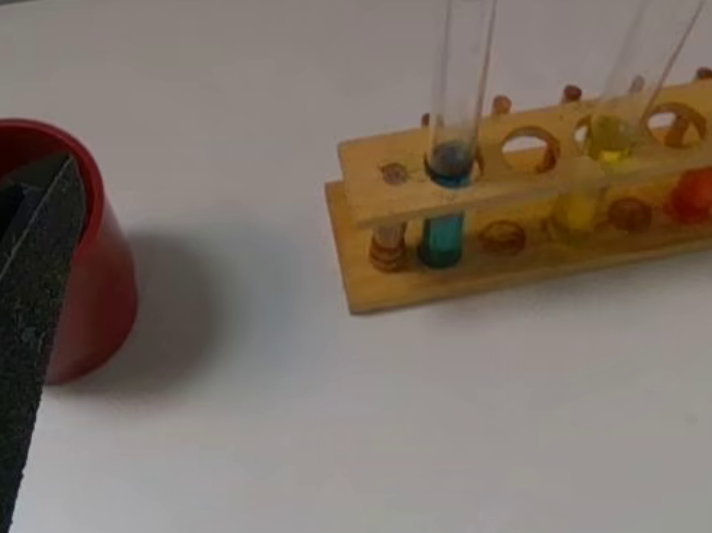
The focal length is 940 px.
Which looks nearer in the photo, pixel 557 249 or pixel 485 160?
pixel 485 160

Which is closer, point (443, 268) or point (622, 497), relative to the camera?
point (622, 497)

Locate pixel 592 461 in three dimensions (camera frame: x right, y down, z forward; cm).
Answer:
(9.8, 8.0, 39.0)

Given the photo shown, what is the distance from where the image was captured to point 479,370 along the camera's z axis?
410 mm

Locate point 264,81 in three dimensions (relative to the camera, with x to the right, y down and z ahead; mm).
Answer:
(-47, -97, 485)

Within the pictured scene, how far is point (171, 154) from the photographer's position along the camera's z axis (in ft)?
1.524

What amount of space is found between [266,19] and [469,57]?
0.239 metres

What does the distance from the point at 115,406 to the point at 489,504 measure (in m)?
0.162

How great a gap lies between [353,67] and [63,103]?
0.151 meters

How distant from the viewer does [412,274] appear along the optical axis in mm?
418

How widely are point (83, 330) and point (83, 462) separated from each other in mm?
61

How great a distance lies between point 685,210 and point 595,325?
2.62 inches

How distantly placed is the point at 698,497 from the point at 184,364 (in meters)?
0.222

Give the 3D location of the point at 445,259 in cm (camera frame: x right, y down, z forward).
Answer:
(4.0, -0.3, 41.3)

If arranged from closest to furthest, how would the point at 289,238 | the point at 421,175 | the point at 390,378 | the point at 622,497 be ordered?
1. the point at 421,175
2. the point at 622,497
3. the point at 390,378
4. the point at 289,238

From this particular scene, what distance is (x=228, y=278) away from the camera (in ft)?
1.419

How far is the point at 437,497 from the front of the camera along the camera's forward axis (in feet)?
1.261

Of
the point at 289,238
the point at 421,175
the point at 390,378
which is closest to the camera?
the point at 421,175

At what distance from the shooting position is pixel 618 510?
0.380 m

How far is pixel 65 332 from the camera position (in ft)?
1.184

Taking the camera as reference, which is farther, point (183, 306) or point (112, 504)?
point (183, 306)

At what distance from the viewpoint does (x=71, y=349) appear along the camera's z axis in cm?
37.5

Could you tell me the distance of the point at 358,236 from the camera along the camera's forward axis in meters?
0.428
